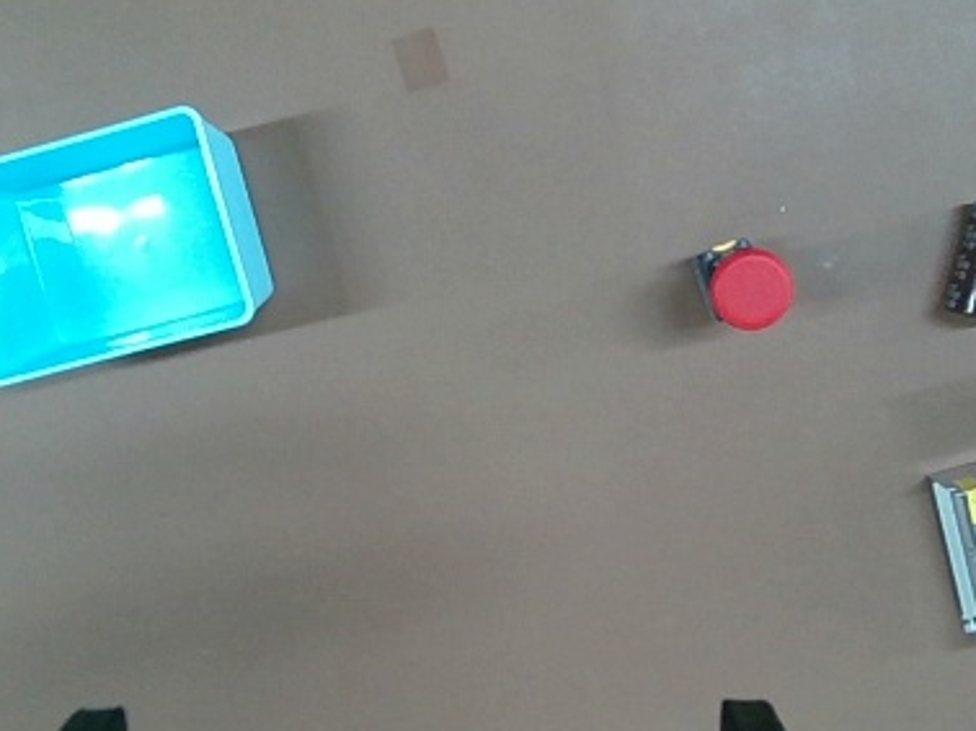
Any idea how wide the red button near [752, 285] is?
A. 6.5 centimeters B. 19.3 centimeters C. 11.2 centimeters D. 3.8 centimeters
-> D
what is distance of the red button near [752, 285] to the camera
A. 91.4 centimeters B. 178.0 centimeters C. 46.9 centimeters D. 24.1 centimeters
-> C
